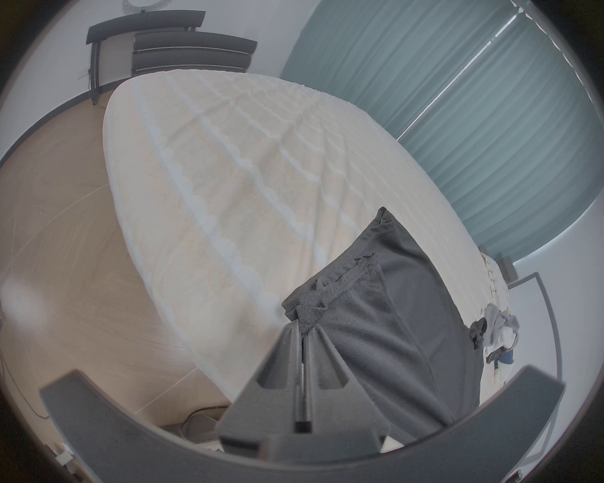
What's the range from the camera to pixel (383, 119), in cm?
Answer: 121.3 centimeters
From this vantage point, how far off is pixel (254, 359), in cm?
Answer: 10.3 centimeters
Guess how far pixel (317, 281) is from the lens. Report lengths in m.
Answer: 0.139 meters
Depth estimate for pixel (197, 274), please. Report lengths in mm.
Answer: 111 millimeters
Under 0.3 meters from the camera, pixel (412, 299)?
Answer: yes
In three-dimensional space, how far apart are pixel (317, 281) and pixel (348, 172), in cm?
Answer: 23.3 centimeters
